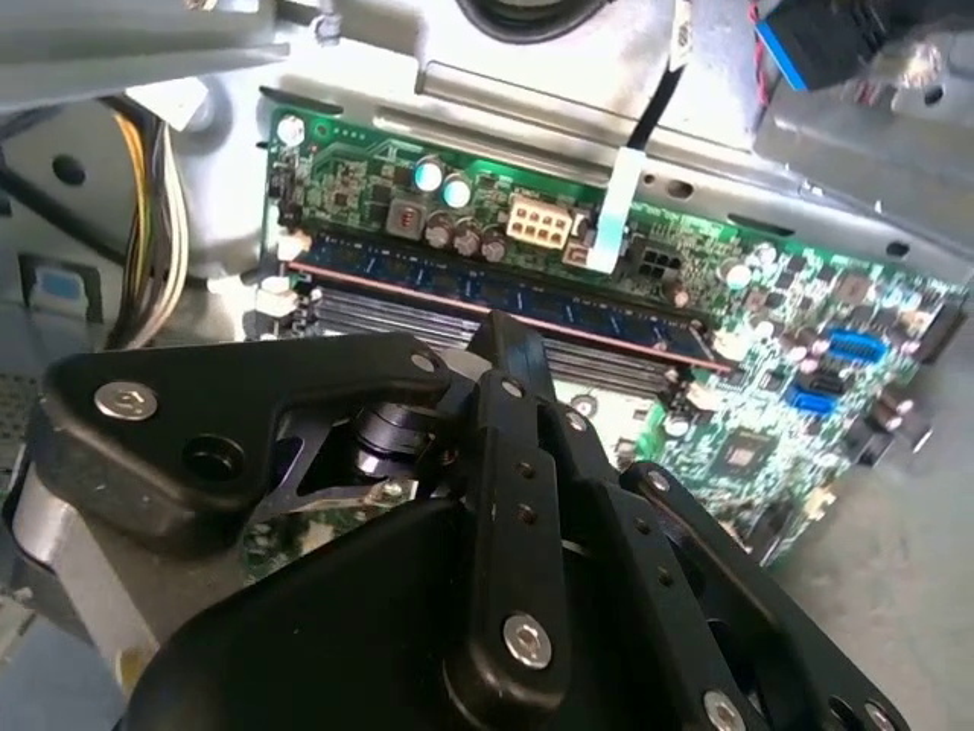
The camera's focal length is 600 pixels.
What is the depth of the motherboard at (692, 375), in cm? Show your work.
Actual size ≈ 23.8 cm
Edges: (281, 270), (928, 436)
Size in pixels = √((928 - 281)² + (436 - 270)²) = 668 px
Depth = focal length · actual size / size in pixels = 600 · 23.8 / 668 = 21.4 cm
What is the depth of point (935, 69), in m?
0.12
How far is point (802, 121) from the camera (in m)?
0.17
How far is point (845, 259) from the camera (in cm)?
20.5
